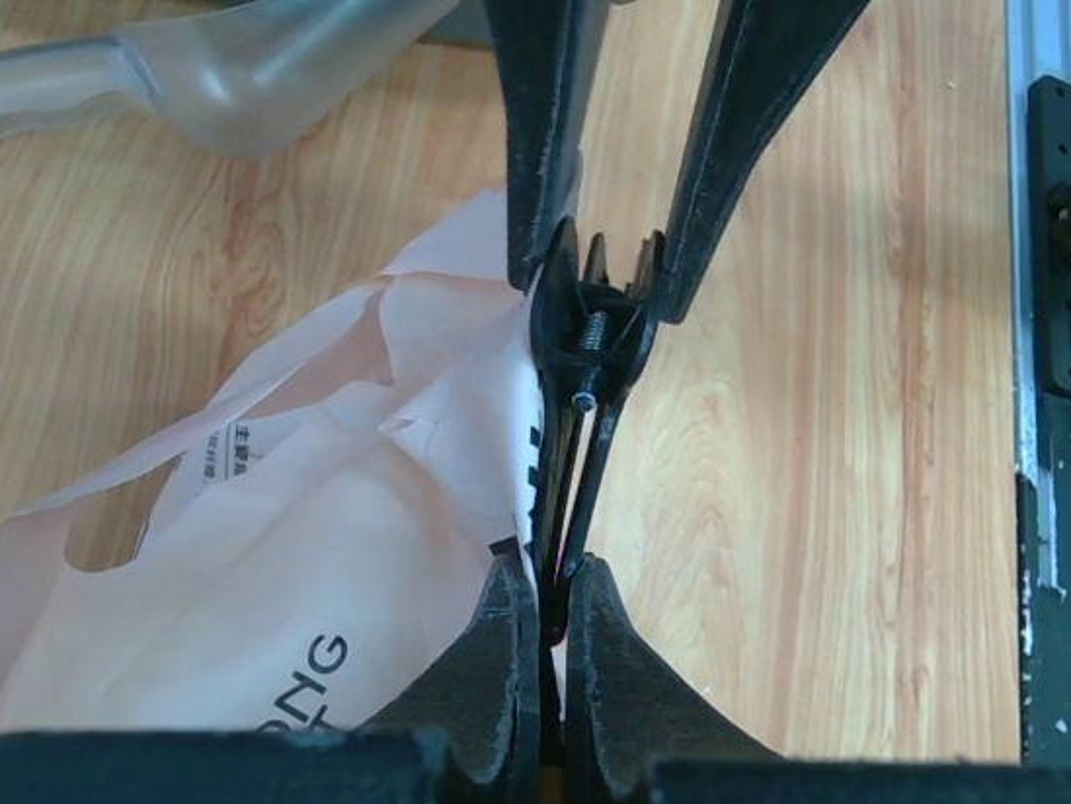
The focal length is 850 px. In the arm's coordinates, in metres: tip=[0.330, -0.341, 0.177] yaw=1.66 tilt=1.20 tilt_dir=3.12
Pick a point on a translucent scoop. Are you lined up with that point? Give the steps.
Translucent scoop: at (244, 69)
Where the gripper would land if lowered straight down: (424, 652)
Error right in the picture ≈ -0.078 m
Error up in the picture ≈ 0.186 m
Picture right, in the arm's axes = (cos(yaw), sin(yaw)) = (cos(1.66), sin(1.66)) = (-0.089, 0.996)
Picture up, in the arm's axes = (-sin(yaw), cos(yaw)) = (-0.996, -0.089)
Move = error right × picture right + error up × picture up = -0.078 × (-0.089, 0.996) + 0.186 × (-0.996, -0.089) = (-0.178, -0.094) m
Goal = tip + move = (0.330, -0.341) + (-0.178, -0.094) = (0.152, -0.435) m
Distance to move = √((-0.178)² + (-0.094)²) = 0.201 m
Lined up (within 0.02 m)? 0.201 ≥ 0.02, so no
